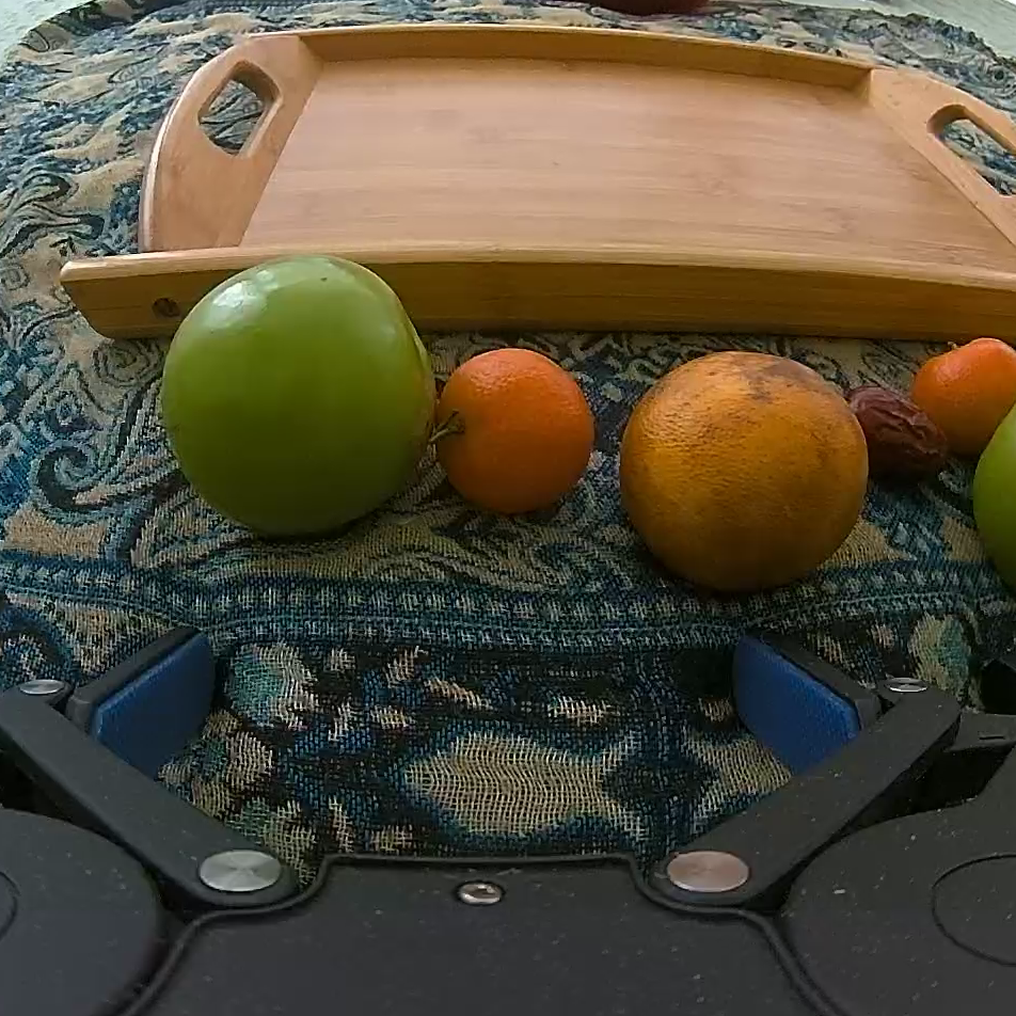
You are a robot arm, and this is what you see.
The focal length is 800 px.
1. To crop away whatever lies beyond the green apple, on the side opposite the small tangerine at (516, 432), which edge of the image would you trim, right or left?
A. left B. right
A.
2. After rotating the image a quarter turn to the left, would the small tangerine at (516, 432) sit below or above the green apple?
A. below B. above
B.
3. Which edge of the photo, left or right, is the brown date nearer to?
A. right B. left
A.
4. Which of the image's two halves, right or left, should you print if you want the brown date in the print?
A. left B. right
B.
